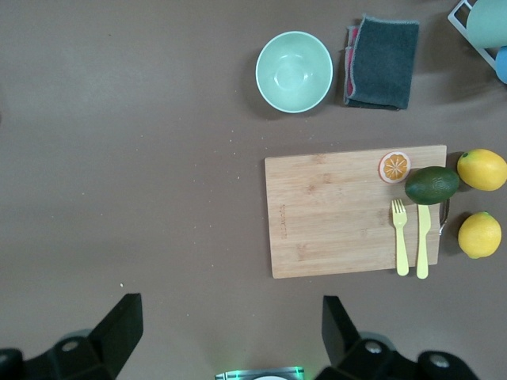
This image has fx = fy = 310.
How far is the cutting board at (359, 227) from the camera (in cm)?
61.0
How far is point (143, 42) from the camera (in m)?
0.505
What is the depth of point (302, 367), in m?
0.666
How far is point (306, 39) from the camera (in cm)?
46.8
